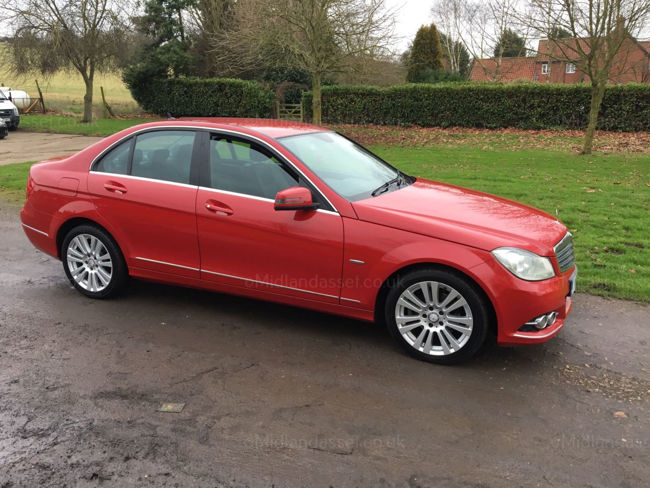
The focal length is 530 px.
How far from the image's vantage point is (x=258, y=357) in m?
4.01

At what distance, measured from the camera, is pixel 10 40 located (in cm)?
2420

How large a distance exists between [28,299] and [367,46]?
52.3ft

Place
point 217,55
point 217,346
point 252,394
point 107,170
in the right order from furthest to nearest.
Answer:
1. point 217,55
2. point 107,170
3. point 217,346
4. point 252,394

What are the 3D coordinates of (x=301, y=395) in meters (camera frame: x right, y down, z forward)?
(-0.15, 0.99, 3.49)

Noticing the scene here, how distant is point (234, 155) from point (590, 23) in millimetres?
12644

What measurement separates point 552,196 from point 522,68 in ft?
173

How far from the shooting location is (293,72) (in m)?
27.6

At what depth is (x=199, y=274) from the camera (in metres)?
4.55

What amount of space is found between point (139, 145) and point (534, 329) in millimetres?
3679

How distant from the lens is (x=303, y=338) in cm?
434

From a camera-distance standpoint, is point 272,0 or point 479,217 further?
point 272,0

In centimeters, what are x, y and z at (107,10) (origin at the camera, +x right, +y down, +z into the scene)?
(-999, -1074, 2448)

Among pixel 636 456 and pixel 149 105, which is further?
pixel 149 105

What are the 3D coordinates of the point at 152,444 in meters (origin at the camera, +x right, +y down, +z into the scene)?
(-0.96, 1.12, 2.98)

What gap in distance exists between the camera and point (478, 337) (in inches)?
146

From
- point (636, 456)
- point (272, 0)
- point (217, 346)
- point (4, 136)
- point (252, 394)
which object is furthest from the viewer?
point (4, 136)

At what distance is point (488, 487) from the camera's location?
2.67 metres

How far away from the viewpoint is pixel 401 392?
353 centimetres

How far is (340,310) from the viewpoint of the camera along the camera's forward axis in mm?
4145

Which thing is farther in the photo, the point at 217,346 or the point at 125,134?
the point at 125,134

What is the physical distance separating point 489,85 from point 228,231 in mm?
20401

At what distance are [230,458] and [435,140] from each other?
59.5ft
